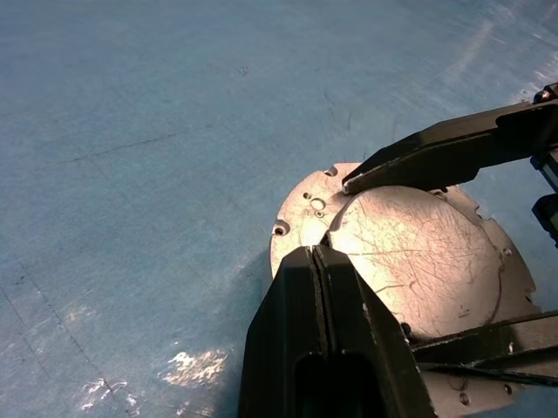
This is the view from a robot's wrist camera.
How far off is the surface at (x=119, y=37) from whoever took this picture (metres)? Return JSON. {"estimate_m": 0.219}
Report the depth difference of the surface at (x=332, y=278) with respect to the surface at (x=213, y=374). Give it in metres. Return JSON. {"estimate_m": -0.037}
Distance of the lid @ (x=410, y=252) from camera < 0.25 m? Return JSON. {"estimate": true}
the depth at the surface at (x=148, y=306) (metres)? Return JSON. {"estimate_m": 0.123}
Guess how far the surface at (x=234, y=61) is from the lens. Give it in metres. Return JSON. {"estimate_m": 0.231}
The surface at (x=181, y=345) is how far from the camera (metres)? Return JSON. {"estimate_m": 0.118}
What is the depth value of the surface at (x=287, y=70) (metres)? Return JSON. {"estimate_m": 0.237}
